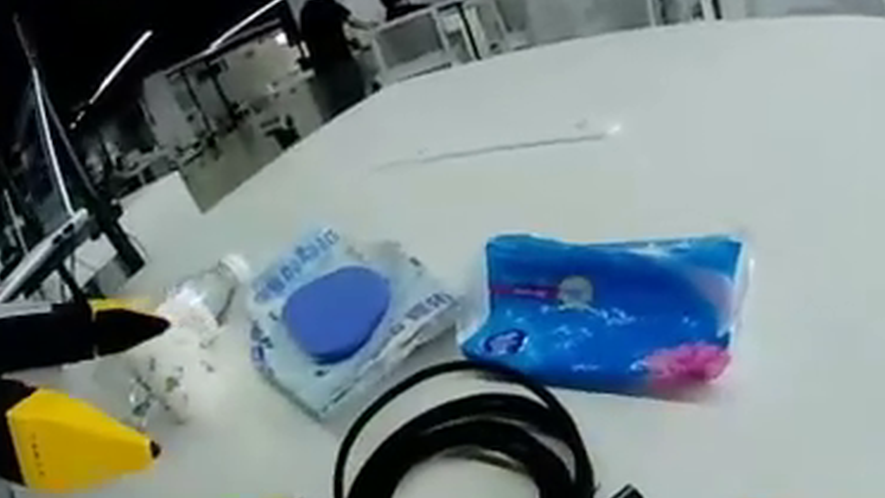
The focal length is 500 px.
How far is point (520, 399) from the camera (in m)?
0.214
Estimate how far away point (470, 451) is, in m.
0.212
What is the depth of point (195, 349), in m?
0.289
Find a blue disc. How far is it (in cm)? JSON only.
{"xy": [335, 309], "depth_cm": 32.5}
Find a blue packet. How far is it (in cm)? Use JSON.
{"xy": [632, 318], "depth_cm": 23.3}
